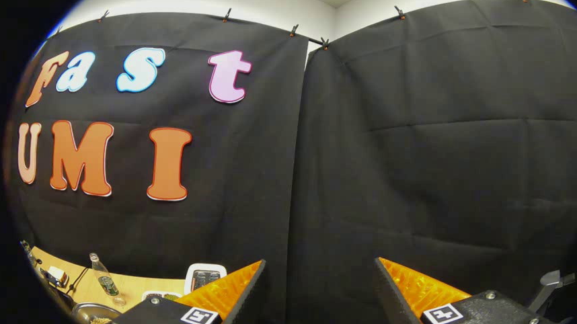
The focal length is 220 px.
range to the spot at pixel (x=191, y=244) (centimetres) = 72.4
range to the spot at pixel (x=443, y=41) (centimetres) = 42.6
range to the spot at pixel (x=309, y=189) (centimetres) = 84.2
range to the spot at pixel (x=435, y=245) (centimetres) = 40.4
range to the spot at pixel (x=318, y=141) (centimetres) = 86.2
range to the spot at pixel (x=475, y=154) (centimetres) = 35.2
